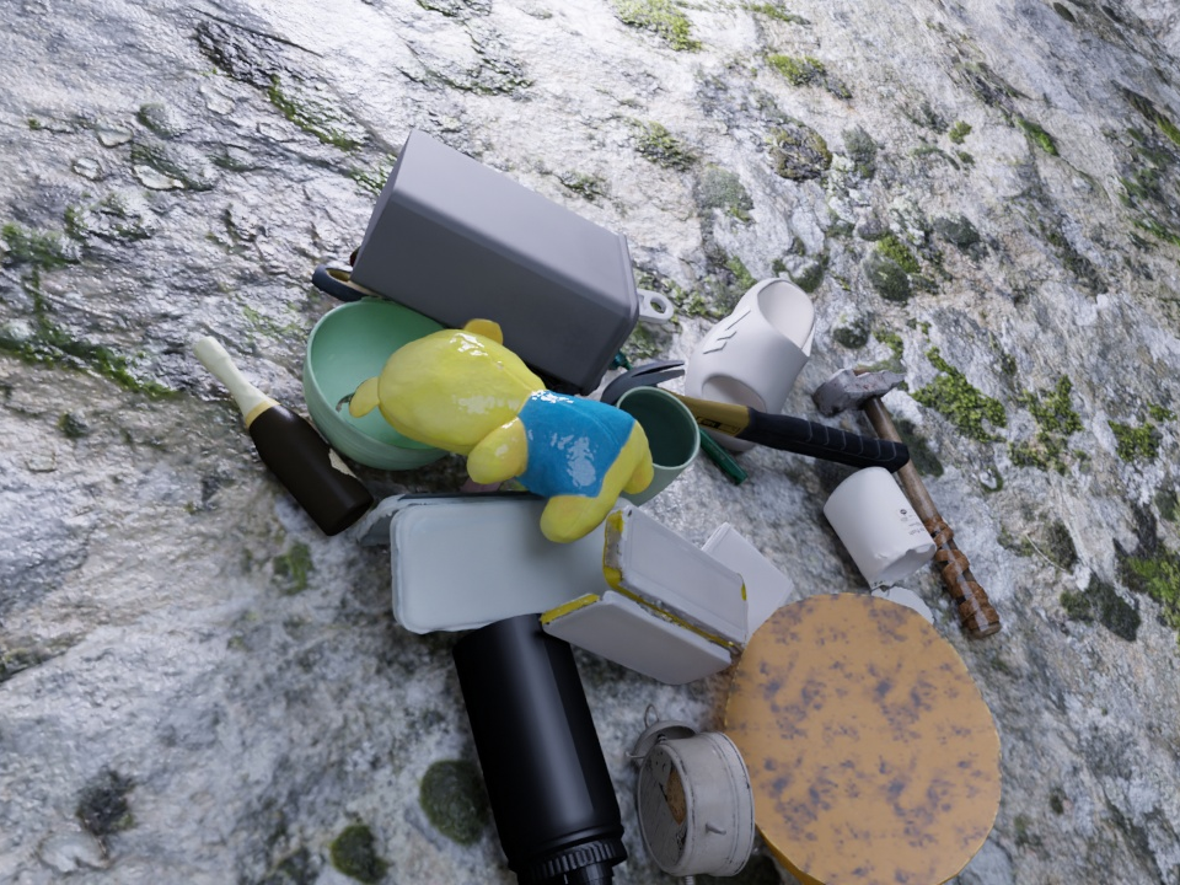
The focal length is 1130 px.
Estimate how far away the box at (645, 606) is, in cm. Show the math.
Edge pixels: (605, 539), (749, 634)
Real span across the line of sight ≈ 13.2 cm
Apparent span = √((749 − 605)² + (634 − 539)²) = 173 px
Depth = focal length × real span ÷ apparent span = 1130 × 13.2 ÷ 173 = 86.2 cm
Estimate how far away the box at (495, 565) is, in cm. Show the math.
Edge pixels: (353, 535), (603, 535)
Real span across the line of sight ≈ 19.7 cm
Apparent span = 603 − 353 = 250 px
Depth = focal length × real span ÷ apparent span = 1130 × 19.7 ÷ 250 = 89.0 cm
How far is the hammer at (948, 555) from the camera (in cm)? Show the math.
Edge pixels: (834, 374), (1001, 627)
Real span across the line of sight ≈ 32.0 cm
Apparent span = √((1001 − 834)² + (627 − 374)²) = 303 px
Depth = focal length × real span ÷ apparent span = 1130 × 32.0 ÷ 303 = 119.3 cm
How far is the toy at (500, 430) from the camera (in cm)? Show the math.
Edge pixels: (402, 345), (636, 493)
Real span across the line of sight ≈ 20.7 cm
Apparent span = √((636 − 402)² + (493 − 345)²) = 277 px
Depth = focal length × real span ÷ apparent span = 1130 × 20.7 ÷ 277 = 84.4 cm
